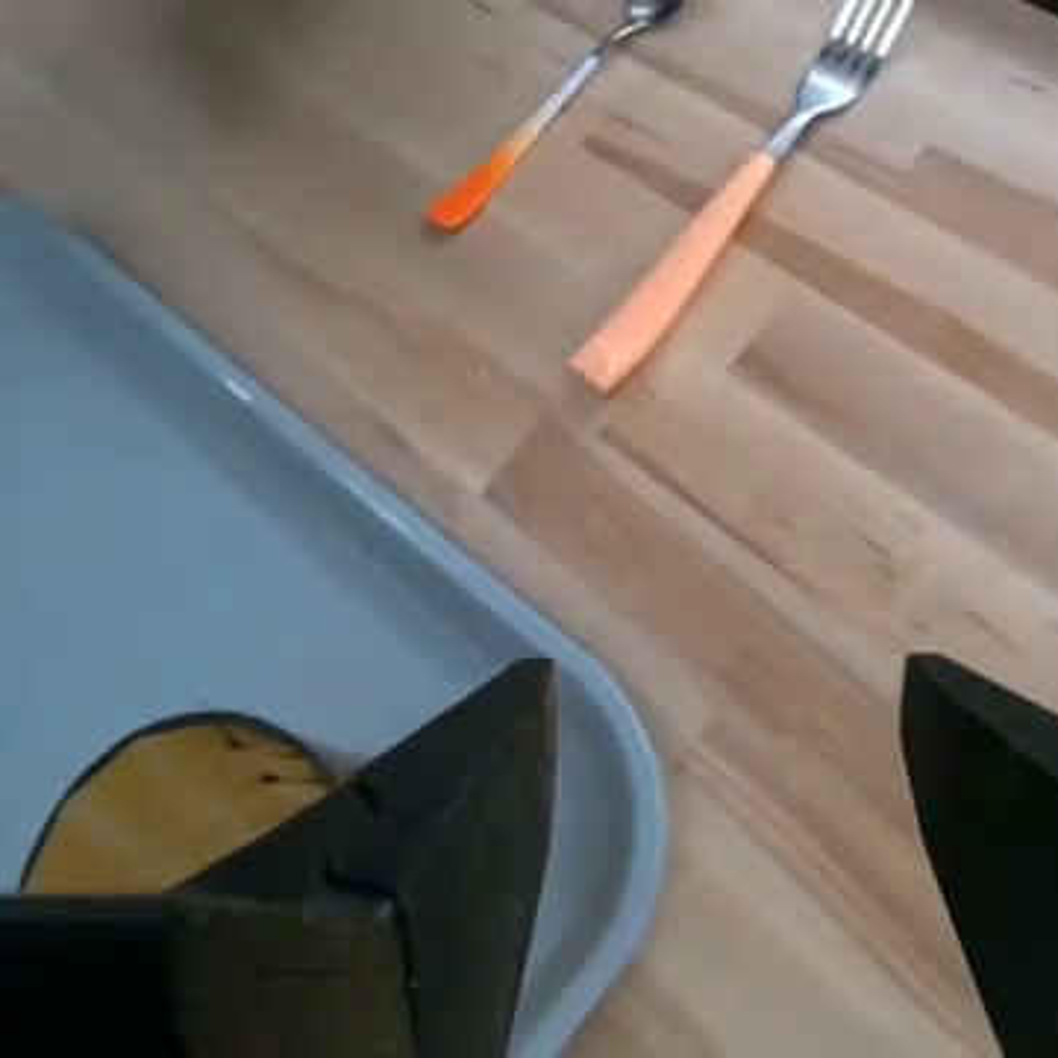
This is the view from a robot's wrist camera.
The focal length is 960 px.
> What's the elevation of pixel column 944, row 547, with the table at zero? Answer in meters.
0.000 metres
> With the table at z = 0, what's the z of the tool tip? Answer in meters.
0.203 metres
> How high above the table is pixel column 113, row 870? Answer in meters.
0.109 metres
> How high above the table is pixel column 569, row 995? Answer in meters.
0.020 metres
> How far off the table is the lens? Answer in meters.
0.312 metres
